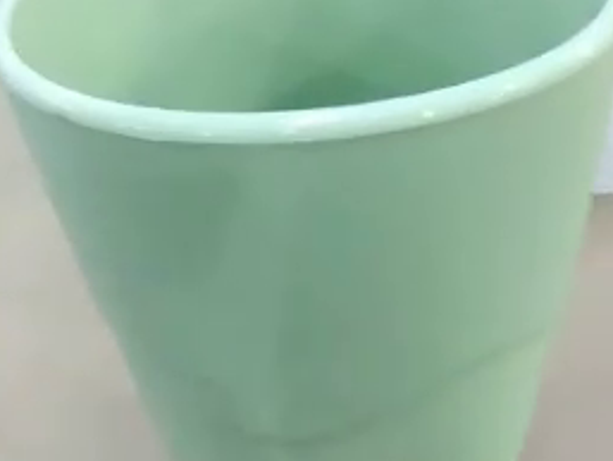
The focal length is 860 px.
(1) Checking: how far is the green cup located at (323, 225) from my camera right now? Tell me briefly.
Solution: Approximately 8.8 cm.
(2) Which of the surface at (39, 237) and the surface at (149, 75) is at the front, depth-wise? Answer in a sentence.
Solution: I'd say the surface at (149, 75).
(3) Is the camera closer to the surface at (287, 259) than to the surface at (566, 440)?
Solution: yes
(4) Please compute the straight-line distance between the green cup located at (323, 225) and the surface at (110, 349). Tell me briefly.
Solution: Just about 20.9 cm.
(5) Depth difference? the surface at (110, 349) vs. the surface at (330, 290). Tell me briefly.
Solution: Just about 18.7 cm.
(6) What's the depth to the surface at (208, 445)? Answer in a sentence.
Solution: It's roughly 12.5 cm from the lens.
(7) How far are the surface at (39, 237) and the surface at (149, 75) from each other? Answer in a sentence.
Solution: The distance is about 21.2 cm.
